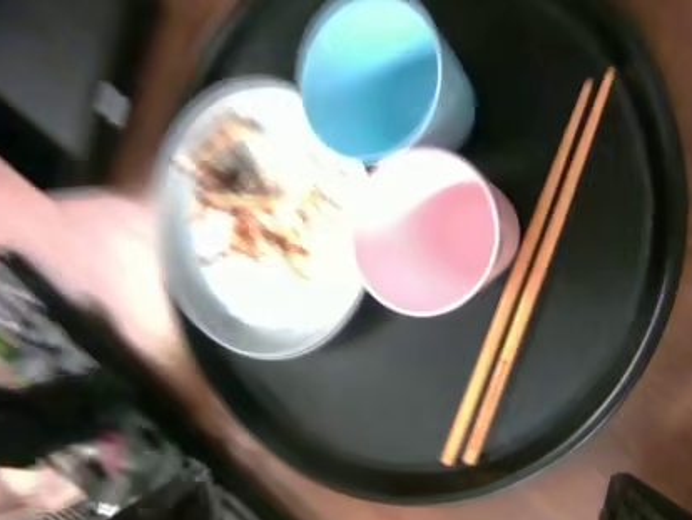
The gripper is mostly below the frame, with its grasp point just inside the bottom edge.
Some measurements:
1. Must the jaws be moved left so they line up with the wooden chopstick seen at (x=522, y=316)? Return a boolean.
false
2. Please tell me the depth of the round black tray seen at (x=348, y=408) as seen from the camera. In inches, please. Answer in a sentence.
The round black tray lies at roughly 15.1 in from the camera.
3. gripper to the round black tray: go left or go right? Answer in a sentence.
The round black tray is positioned to the gripper's left.
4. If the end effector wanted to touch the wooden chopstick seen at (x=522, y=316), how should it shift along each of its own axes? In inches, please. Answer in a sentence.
The hand-frame displacement from the fingertips to the wooden chopstick seen at (x=522, y=316) is 2.7 in right, 2.9 in down and 8.6 in forward.
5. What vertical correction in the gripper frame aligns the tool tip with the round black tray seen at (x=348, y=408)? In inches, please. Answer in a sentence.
For the arm to point straight at the round black tray seen at (x=348, y=408), its up/down shift in the gripper's frame is 6.3 in down.
